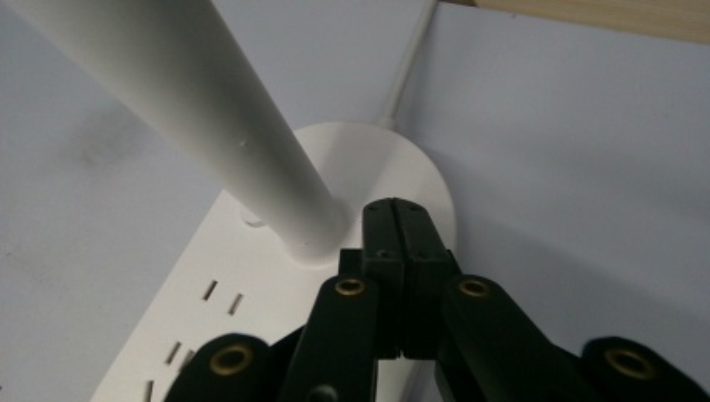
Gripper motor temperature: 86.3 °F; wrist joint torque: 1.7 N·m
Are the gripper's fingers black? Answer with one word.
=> Yes
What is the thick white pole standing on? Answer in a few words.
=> A white base with slots
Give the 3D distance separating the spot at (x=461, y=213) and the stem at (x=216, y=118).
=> It comes to 12.0 centimeters.
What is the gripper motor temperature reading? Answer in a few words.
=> 86.3 °F
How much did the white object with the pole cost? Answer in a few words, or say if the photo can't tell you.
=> Can't tell from the photo
